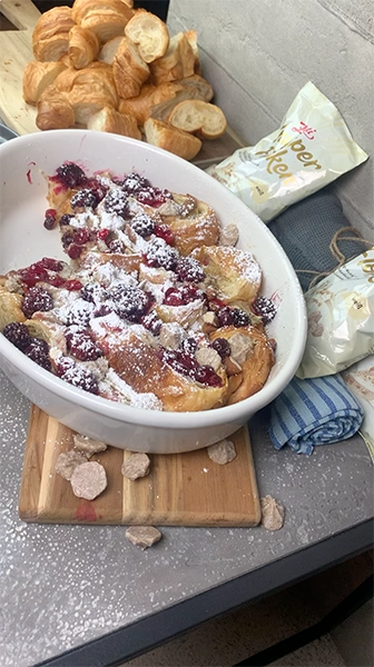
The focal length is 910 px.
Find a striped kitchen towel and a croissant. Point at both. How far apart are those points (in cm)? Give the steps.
Striped kitchen towel: at (314, 414), depth ≈ 89.7 cm
Croissant: at (246, 360), depth ≈ 86.9 cm
Offset across the image ≈ 8.7 cm
Depth offset = 89.7 - 86.9 = 2.8 cm
Total distance = sqrt(offset across the image^2 + depth offset^2) = sqrt(8.7^2 + 2.8^2) = 9.1 cm
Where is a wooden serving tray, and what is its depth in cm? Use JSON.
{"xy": [139, 497], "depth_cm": 81.7}
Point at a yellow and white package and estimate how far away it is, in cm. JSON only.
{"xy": [292, 157], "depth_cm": 106.1}
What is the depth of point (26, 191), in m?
1.000
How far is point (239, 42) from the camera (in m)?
1.207
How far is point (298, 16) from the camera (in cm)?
109.7
